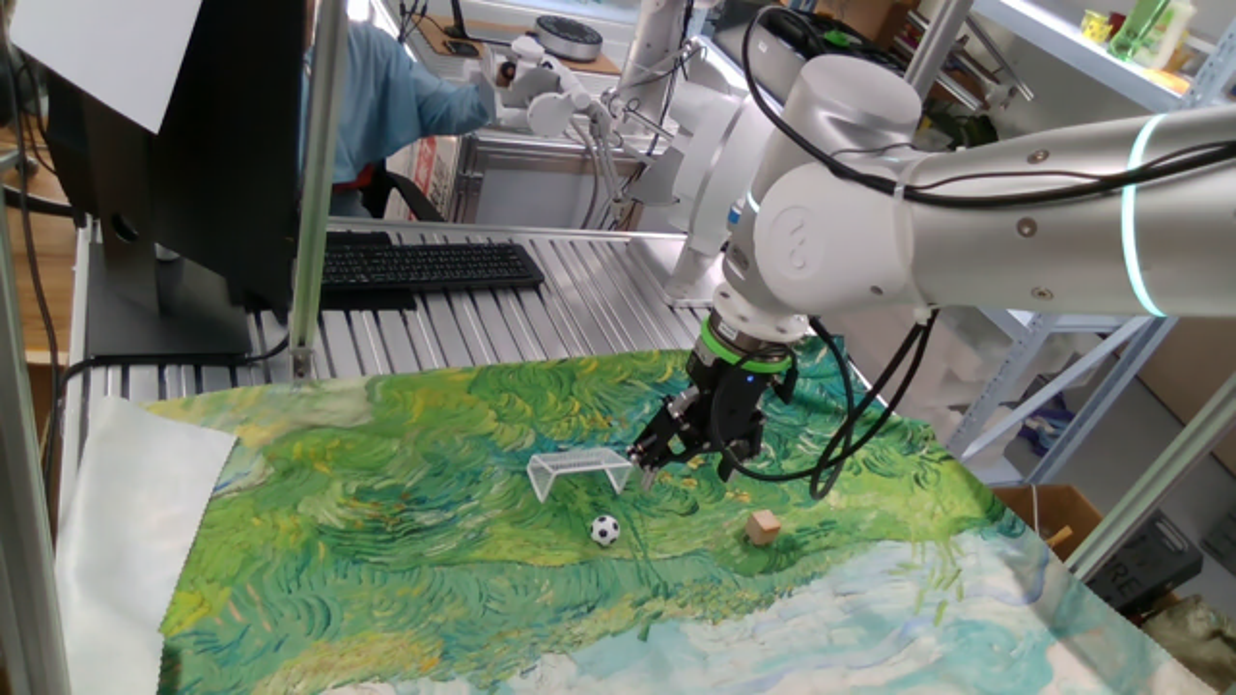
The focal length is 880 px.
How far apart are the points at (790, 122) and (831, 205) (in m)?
0.173
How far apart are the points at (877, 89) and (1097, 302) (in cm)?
25.4
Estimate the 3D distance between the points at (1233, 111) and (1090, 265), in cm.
8.7
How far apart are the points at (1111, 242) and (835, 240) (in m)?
0.156
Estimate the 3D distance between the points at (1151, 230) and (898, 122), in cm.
24.7
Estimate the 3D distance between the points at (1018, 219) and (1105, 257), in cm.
4.6
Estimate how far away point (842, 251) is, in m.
0.528
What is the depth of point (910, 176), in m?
0.501
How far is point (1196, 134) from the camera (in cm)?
39.5
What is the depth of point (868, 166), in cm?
52.9
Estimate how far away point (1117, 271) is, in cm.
41.9
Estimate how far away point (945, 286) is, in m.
0.494
